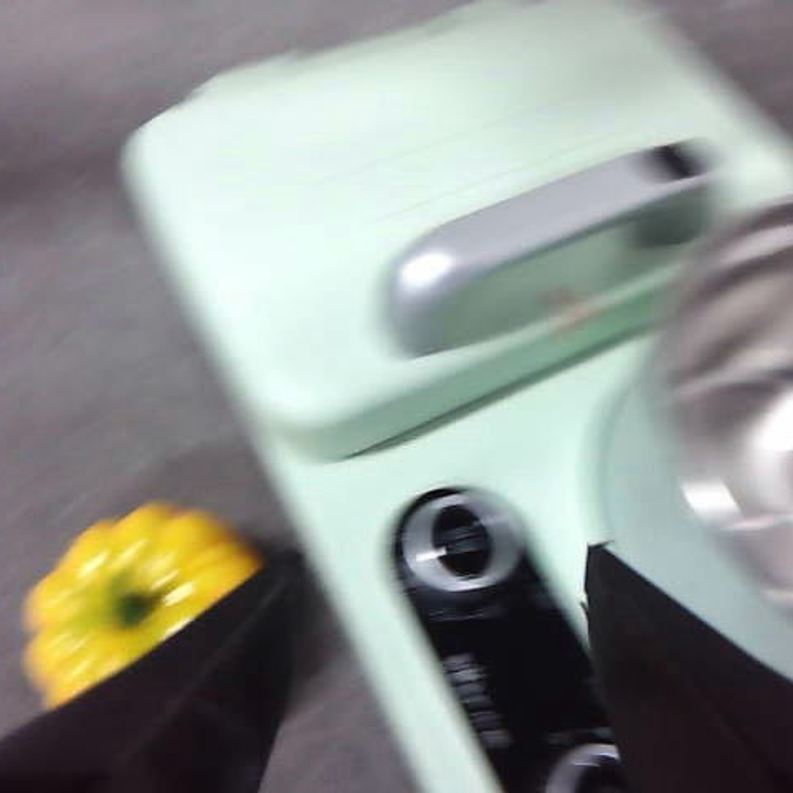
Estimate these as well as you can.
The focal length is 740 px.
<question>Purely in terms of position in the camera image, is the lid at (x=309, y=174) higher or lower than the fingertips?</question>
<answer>In the camera image, the lid at (x=309, y=174) appears higher than the fingertips.</answer>
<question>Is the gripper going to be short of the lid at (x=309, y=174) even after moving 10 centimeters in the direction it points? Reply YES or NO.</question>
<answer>YES.</answer>
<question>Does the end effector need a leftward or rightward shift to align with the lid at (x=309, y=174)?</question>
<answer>Pretty sure it's left.</answer>
